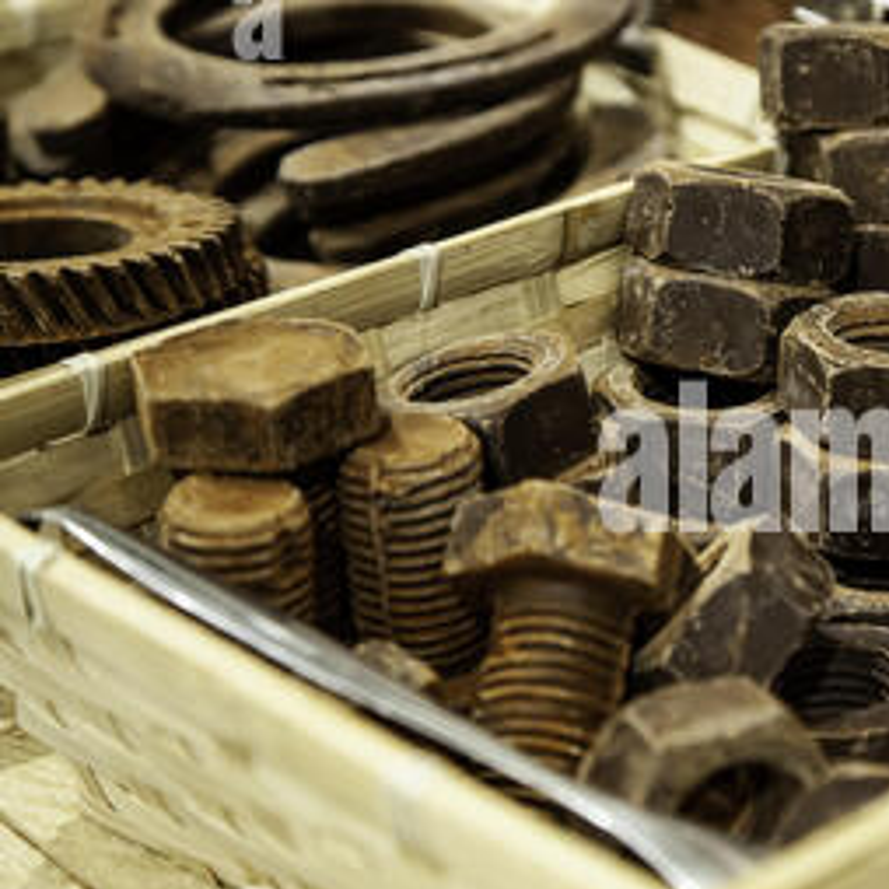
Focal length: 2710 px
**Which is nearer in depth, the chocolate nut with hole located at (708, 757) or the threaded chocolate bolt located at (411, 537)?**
The chocolate nut with hole

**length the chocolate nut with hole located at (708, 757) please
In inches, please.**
1.2 in

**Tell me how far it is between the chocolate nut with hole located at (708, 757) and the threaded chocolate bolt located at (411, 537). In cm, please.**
8.1 cm

